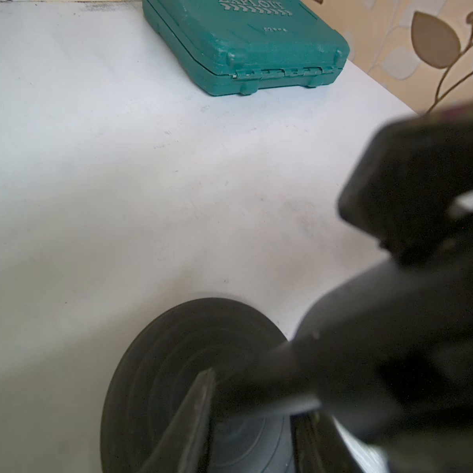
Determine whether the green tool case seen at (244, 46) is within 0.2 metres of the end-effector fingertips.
no
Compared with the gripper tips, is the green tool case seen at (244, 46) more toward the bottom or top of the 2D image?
top
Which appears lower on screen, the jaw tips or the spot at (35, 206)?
the jaw tips
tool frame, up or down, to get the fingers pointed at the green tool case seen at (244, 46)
up
